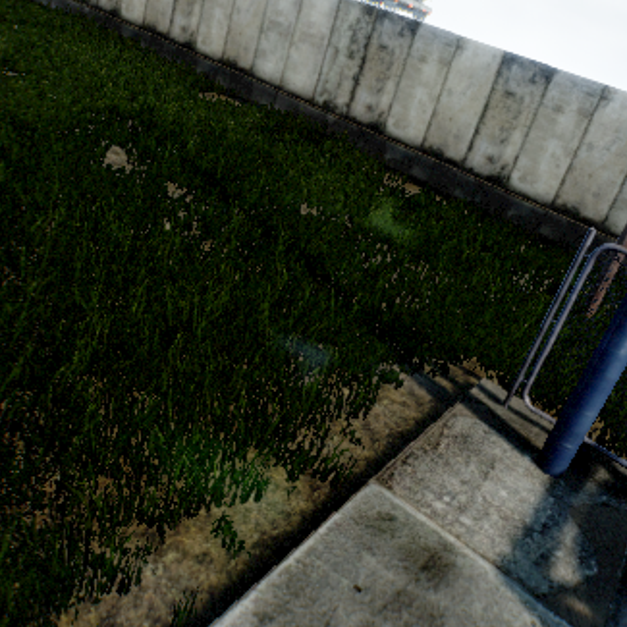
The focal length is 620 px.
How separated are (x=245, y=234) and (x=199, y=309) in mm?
2855

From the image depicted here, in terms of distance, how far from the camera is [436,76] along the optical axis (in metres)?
15.0

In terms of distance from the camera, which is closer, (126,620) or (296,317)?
(126,620)

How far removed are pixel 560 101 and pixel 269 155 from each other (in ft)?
22.1

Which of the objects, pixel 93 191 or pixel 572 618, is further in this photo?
pixel 93 191

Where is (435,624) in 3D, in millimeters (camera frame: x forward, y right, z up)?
(4188, 821, -2055)

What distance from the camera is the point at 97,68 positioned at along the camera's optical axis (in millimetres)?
14817

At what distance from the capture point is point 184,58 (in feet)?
64.4

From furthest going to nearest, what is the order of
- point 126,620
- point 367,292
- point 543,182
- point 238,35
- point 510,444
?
point 238,35, point 543,182, point 367,292, point 510,444, point 126,620

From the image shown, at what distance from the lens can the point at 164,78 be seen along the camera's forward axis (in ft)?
53.6

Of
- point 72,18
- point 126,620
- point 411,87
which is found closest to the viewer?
point 126,620

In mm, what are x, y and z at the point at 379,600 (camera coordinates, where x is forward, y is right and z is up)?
(4232, 452, -1913)

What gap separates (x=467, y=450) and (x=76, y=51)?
49.7 ft

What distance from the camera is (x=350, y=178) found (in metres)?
13.3

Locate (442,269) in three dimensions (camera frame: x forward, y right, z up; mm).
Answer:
(10064, 2155, 755)

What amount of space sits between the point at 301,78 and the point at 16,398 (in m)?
14.7

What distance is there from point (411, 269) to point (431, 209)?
3.33 m

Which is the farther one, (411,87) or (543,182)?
(411,87)

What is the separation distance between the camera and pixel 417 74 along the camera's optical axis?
15297 millimetres

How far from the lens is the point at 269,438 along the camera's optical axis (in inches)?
211

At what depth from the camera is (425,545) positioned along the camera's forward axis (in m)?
4.78

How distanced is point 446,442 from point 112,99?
11540 mm

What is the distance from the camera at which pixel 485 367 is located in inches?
308
